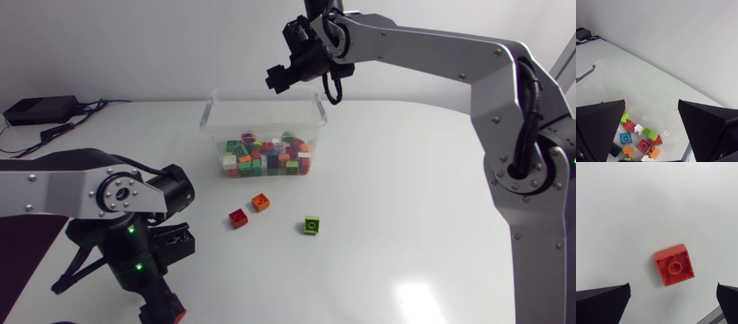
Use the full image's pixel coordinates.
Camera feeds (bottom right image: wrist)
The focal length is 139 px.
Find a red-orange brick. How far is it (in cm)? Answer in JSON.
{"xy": [674, 265], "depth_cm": 13.9}
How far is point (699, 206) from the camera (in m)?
0.136
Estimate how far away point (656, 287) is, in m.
0.164
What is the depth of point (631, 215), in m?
0.132
